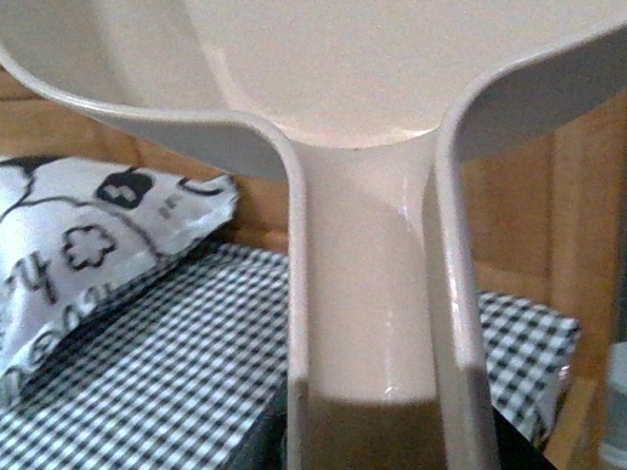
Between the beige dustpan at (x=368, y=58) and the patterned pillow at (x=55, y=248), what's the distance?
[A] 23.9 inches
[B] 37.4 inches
A
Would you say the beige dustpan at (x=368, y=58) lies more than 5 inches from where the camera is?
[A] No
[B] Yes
B
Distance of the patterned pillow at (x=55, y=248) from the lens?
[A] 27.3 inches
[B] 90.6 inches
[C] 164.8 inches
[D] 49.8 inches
A
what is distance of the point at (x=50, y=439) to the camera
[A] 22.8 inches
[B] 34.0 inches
A
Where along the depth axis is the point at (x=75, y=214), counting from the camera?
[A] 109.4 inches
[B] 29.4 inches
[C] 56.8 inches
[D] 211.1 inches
B
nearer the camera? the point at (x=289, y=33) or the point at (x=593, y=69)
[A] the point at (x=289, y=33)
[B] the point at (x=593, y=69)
B
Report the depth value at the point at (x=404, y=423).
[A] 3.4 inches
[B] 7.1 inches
A
